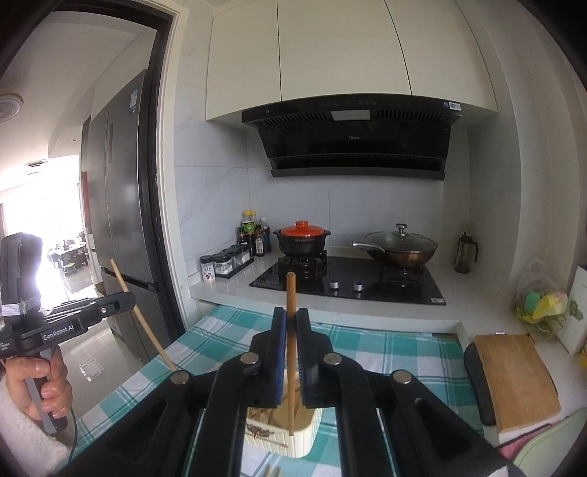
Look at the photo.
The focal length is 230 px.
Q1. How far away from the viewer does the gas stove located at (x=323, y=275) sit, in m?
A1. The gas stove located at (x=323, y=275) sits about 0.940 metres away.

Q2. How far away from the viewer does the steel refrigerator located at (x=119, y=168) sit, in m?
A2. The steel refrigerator located at (x=119, y=168) sits about 0.815 metres away.

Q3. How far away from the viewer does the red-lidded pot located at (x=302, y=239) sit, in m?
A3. The red-lidded pot located at (x=302, y=239) sits about 0.907 metres away.

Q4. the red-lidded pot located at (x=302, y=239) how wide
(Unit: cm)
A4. roughly 20.0 centimetres

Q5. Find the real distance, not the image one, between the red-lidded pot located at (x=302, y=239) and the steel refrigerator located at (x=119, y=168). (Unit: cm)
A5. The distance is about 96.2 centimetres.

